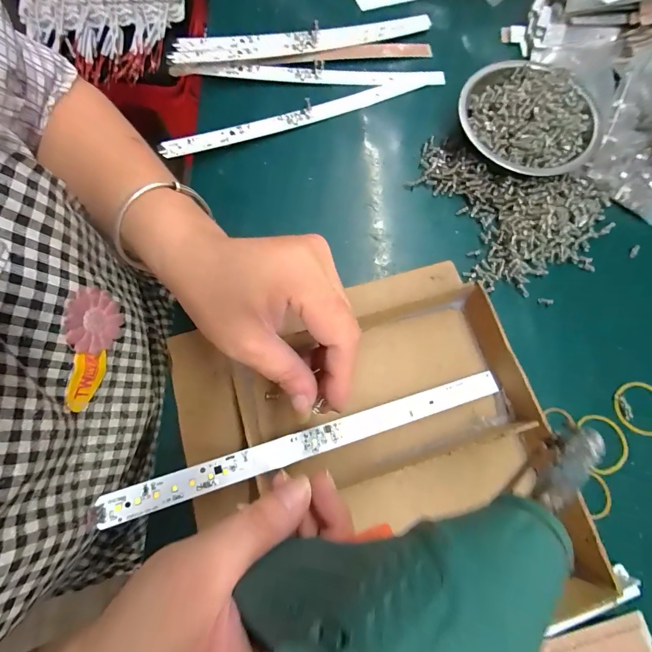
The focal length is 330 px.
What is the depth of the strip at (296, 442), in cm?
23.1
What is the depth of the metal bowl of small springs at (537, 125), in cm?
31.5
